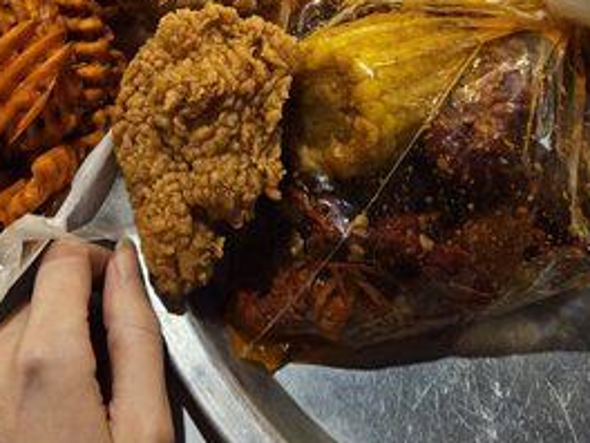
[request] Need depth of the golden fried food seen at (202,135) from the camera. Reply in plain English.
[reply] Its depth is about 49.2 cm.
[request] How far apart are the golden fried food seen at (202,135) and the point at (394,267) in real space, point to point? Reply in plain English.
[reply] Looks like 9.4 cm.
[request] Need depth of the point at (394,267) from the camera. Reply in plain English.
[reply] 51.3 cm or so.
